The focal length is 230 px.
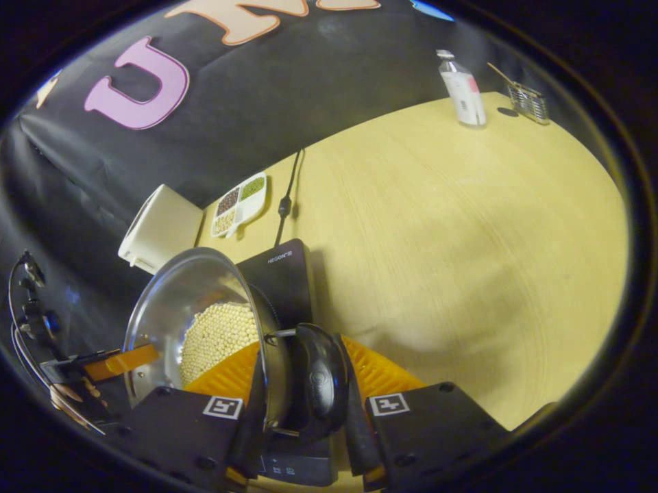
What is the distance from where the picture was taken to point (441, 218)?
0.236 metres

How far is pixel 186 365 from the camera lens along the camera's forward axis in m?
0.194

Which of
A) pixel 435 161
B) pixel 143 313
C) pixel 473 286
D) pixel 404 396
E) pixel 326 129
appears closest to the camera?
pixel 404 396

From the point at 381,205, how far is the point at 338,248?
0.088 meters

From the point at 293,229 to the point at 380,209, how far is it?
0.454ft

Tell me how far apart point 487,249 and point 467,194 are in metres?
0.090

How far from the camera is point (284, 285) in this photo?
0.215 meters

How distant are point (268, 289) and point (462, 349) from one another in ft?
0.675

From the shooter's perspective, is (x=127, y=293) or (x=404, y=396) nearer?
(x=404, y=396)

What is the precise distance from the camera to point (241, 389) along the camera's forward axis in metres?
0.076

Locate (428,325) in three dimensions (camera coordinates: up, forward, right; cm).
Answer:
(-8.1, 17.8, 9.5)

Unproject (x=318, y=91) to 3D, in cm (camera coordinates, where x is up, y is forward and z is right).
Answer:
(37.7, 36.0, -0.8)

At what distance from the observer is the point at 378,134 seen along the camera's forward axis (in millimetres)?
397

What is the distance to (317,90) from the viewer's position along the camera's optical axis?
0.359 m

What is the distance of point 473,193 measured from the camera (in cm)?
23.1

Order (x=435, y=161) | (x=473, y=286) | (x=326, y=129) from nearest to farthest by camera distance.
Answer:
(x=473, y=286) → (x=435, y=161) → (x=326, y=129)

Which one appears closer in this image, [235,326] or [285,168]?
[235,326]

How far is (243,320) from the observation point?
19.7 centimetres

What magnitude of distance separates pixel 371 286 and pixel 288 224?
0.188m

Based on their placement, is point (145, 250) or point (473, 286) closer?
point (473, 286)

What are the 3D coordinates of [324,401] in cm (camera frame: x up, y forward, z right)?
(-8.9, 8.5, 0.1)

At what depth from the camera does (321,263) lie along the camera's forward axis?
0.910 ft

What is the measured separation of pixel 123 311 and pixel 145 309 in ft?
1.512
